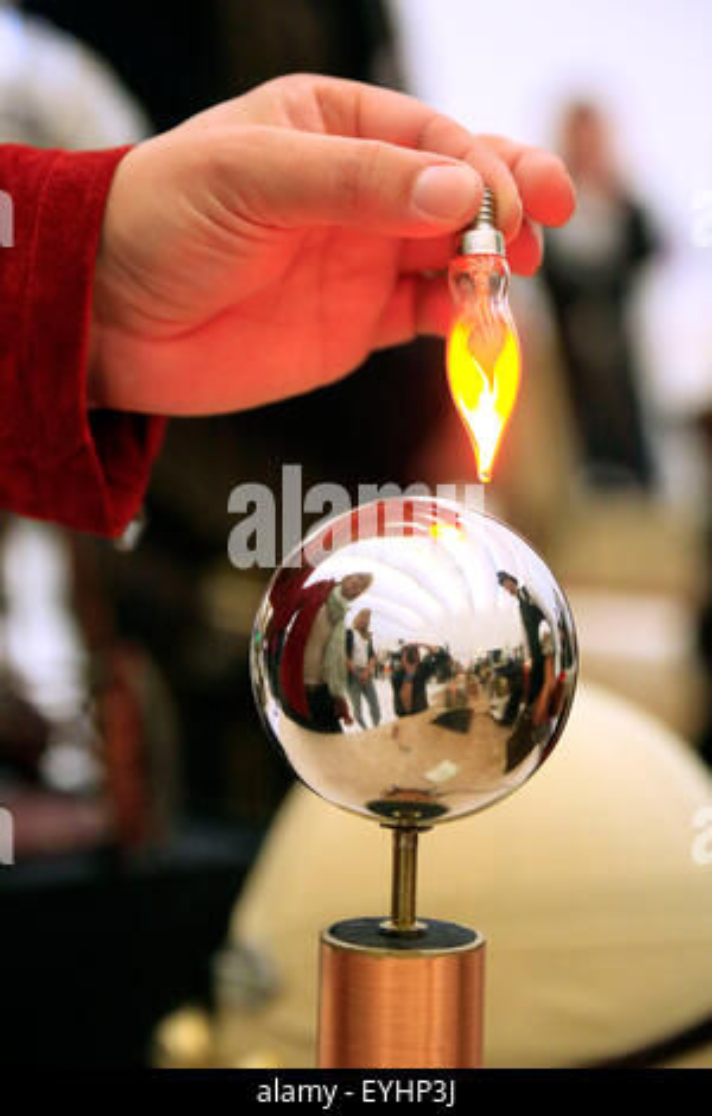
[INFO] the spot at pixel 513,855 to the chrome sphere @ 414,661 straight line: 11.9 inches
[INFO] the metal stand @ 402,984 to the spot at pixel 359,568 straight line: 5.1 inches
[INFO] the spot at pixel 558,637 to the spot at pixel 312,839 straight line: 12.7 inches
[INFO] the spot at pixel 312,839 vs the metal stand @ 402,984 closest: The metal stand @ 402,984
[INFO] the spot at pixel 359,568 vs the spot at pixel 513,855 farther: The spot at pixel 513,855
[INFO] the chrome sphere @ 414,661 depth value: 24.8 inches
